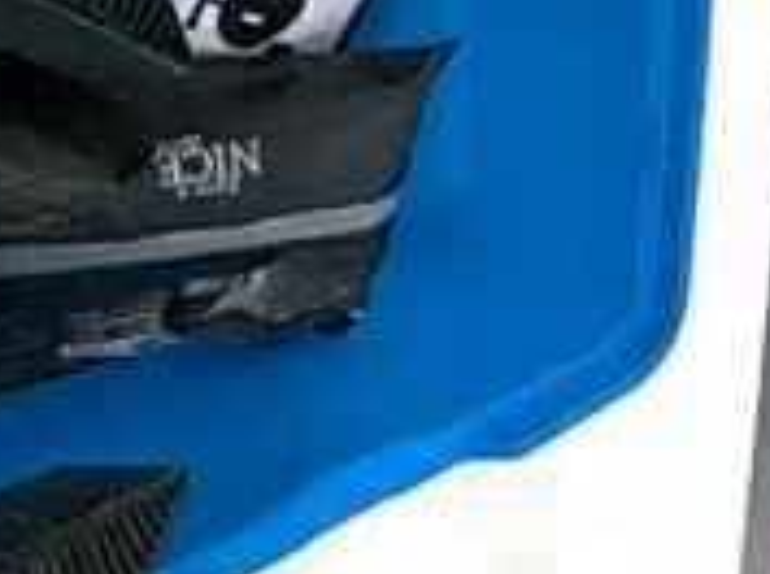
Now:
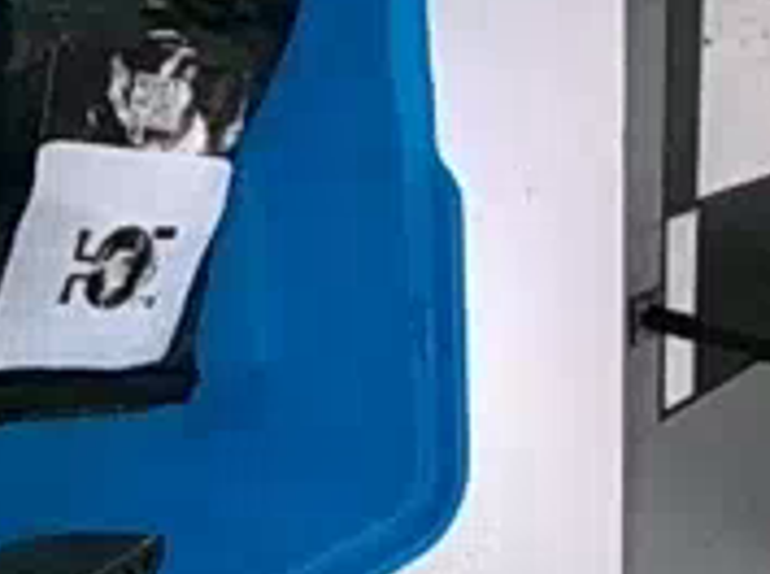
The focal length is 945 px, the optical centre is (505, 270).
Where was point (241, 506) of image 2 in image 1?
[447, 330]
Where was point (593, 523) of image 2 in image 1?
[734, 391]
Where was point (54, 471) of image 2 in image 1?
hidden
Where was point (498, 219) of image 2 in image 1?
hidden
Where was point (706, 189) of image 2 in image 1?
out of view
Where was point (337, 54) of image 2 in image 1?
out of view
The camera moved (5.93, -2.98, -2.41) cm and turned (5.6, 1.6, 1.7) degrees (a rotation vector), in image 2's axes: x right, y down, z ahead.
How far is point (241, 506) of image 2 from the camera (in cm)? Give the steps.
Same point in image 1: (447, 330)
Lens distortion: small
Corrected for the turn = (447, 330) rotated by (-5.6, -1.6, -1.7) degrees = (423, 426)
Disparity in x = 423 - 241 = 182 px
Pixels from centre = 423 - 505 = -82 px
Depth = (focal length * move right - pixels from centre * move ahead) / disparity = (945 * 5.93 - (-82) * (-2.41)) / 182 = (5603.85 - 197.62) / 182 = 5406.23 / 182 = 29.7 cm
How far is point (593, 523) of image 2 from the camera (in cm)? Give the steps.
Same point in image 1: (734, 391)
Lens distortion: small
Corrected for the turn = (734, 391) rotated by (-5.6, -1.6, -1.7) degrees = (715, 479)
Disparity in x = 715 - 593 = 122 px
Pixels from centre = 715 - 505 = 210 px
Depth = (focal length * move right - pixels from centre * move ahead) / disparity = (945 * 5.93 - 210 * (-2.41)) / 122 = (5603.85 - (-506.1)) / 122 = 6109.95 / 122 = 50.1 cm
